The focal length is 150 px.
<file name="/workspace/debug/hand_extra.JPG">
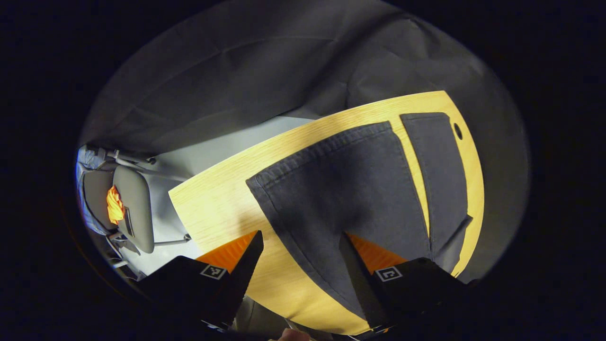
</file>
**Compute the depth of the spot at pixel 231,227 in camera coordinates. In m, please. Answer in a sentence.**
It's 0.153 meters away.

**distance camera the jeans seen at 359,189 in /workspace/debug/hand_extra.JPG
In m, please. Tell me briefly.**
Looks like 0.177 meters.

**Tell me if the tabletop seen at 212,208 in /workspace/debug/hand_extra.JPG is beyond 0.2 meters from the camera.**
Nope.

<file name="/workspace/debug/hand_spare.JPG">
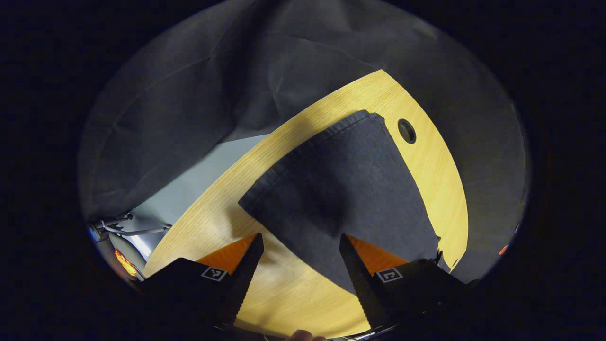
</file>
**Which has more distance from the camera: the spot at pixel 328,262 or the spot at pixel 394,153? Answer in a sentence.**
The spot at pixel 394,153, it's more distant.

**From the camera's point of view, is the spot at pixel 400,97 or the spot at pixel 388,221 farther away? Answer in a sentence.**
The spot at pixel 400,97 is further away.

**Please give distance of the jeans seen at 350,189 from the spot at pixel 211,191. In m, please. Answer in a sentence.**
They're about 0.172 meters apart.

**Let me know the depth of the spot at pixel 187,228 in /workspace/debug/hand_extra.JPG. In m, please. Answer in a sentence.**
The spot at pixel 187,228 in /workspace/debug/hand_extra.JPG sits about 0.142 meters away.

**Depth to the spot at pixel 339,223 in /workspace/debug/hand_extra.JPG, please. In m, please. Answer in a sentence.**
Its depth is about 0.172 meters.

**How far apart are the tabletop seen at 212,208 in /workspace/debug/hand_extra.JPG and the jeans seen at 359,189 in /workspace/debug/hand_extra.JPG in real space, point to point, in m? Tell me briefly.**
Close to 0.179 meters.

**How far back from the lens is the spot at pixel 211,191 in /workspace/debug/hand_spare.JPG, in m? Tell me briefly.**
Roughly 0.148 meters.

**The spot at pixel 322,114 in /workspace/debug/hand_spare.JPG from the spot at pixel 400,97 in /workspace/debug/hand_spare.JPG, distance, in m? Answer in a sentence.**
It's about 0.237 meters.

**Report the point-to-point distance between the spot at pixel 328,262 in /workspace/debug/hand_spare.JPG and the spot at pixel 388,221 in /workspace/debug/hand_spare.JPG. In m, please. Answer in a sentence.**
That's roughly 0.118 meters.

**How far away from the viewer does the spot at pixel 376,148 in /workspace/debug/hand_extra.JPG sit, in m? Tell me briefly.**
Around 0.183 meters.

